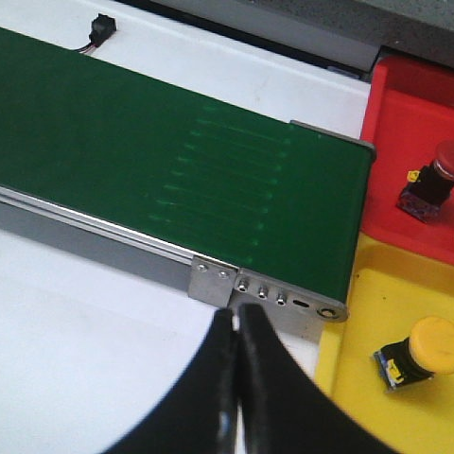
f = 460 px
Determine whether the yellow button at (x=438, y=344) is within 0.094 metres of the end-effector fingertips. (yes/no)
no
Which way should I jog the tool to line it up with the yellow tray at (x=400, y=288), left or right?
right
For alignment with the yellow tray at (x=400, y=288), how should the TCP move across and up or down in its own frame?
right: 14 centimetres / down: 13 centimetres
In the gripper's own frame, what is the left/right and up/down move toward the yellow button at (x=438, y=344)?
right: 13 centimetres / down: 11 centimetres
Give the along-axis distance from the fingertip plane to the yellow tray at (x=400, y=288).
approx. 26 centimetres
